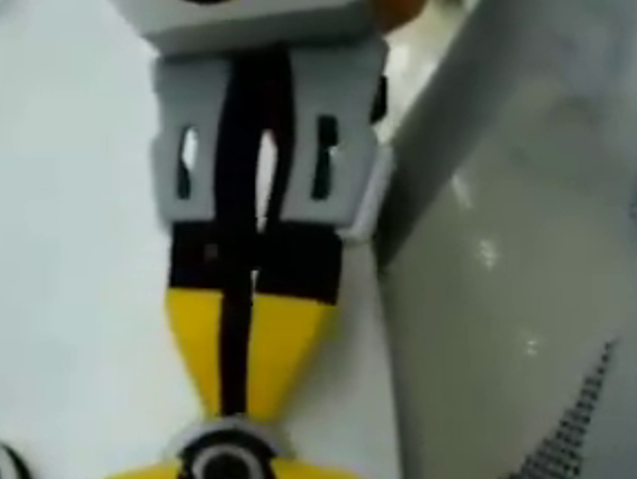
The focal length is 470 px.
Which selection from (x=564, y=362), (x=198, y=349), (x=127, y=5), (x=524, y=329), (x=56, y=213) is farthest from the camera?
(x=56, y=213)

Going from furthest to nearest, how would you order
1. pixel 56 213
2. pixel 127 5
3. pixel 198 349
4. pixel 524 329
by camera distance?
pixel 56 213, pixel 524 329, pixel 198 349, pixel 127 5

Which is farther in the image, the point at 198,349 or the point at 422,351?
the point at 422,351

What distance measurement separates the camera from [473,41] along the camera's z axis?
0.745ft

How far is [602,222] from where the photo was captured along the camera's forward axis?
162 millimetres

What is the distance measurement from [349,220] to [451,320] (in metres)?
0.11

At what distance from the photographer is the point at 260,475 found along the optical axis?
118 mm

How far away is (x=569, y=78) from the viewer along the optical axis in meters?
0.18

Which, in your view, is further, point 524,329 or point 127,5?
point 524,329

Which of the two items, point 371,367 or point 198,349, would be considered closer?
point 198,349

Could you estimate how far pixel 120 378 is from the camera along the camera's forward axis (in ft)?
0.51

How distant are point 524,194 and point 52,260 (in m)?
0.22

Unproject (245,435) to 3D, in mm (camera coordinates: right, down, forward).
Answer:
(-20, 57, 128)

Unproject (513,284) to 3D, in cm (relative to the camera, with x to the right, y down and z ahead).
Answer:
(8.7, 1.9, 19.6)

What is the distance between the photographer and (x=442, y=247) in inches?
9.49

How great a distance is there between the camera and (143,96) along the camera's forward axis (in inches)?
12.88

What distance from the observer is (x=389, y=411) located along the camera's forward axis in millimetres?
162

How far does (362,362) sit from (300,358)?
0.05m

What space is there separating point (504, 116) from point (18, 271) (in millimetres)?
245

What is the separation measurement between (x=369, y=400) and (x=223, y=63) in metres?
0.13

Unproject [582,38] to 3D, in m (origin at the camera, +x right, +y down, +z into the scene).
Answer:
(0.122, -0.086, 0.172)

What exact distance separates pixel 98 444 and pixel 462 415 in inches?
5.79

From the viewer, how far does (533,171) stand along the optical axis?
19.8 cm
